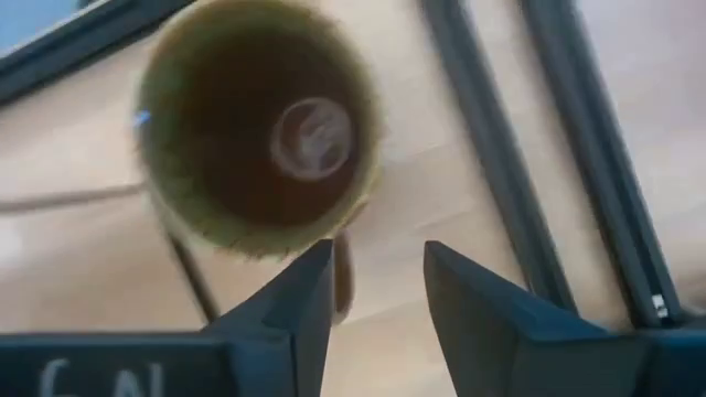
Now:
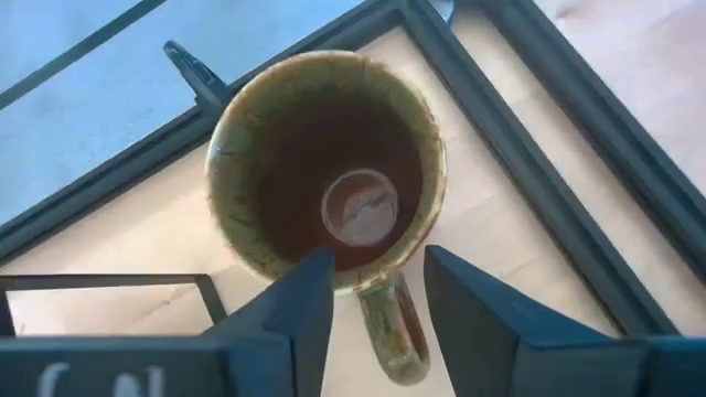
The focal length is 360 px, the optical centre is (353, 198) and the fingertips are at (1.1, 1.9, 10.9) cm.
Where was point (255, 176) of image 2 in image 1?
[188, 120]
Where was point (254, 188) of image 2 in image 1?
[187, 131]
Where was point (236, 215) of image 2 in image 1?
[168, 166]
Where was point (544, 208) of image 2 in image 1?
[490, 168]
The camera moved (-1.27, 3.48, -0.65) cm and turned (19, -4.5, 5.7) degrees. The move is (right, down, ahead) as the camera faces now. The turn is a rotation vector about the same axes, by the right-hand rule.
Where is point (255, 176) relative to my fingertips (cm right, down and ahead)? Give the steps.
In image 1: (188, 120)
Lens distortion: small
With the camera's turn undone = (188, 120) rotated by (-19, 4.5, -5.7) degrees = (222, 256)
Disparity in y = 256 − 176 = 80 px
Pixels from centre = 256 − 198 = 58 px
Depth = (focal length × move down − pixels from centre × move ahead) ÷ disparity = (360 × 3.48 − 58 × (-0.65)) ÷ 80 = (1252.8 − (-37.7)) ÷ 80 = 1290.5 ÷ 80 = 16.1 cm
Right of the camera = (x − centre x) × depth ÷ focal length = (255 − 353) × 16.1 ÷ 360 = -4.4 cm
Down from the camera = (y − centre y) × depth ÷ focal length = (176 − 198) × 16.1 ÷ 360 = -1.0 cm
Offset = (right, down, depth) − fingertips = (-4.4, -1.0, 16.1) − (1.1, 1.9, 10.9) = (-5.5, -2.9, 5.2) cm
If I closed now, would that point be between the fingertips? no
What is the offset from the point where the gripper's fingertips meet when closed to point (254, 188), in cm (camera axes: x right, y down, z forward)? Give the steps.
In image 1: (187, 131)
Lens distortion: small
With the camera's turn undone = (187, 131) rotated by (-19, 4.5, -5.7) degrees = (220, 267)
Disparity in y = 267 − 188 = 79 px
Pixels from centre = 267 − 198 = 69 px
Depth = (focal length × move down − pixels from centre × move ahead) ÷ disparity = (360 × 3.48 − 69 × (-0.65)) ÷ 79 = (1252.8 − (-44.85)) ÷ 79 = 1297.65 ÷ 79 = 16.4 cm
Right of the camera = (x − centre x) × depth ÷ focal length = (254 − 353) × 16.4 ÷ 360 = -4.5 cm
Down from the camera = (y − centre y) × depth ÷ focal length = (188 − 198) × 16.4 ÷ 360 = -0.5 cm
Offset = (right, down, depth) − fingertips = (-4.5, -0.5, 16.4) − (1.1, 1.9, 10.9) = (-5.6, -2.4, 5.5) cm
If I closed now, would that point be between the fingertips? no
